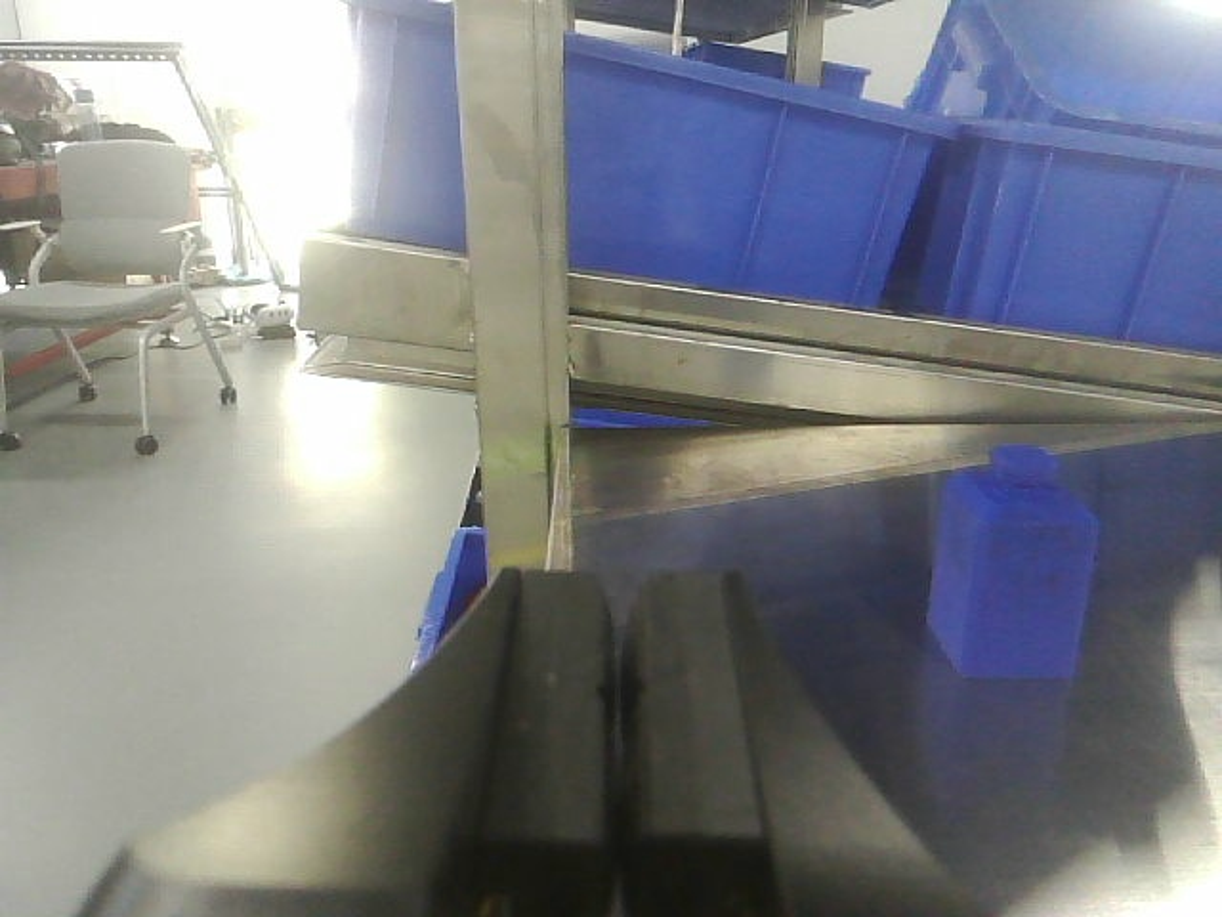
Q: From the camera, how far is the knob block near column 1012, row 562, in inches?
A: About 14.1 inches
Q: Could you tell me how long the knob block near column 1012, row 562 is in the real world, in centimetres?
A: About 9.1 centimetres
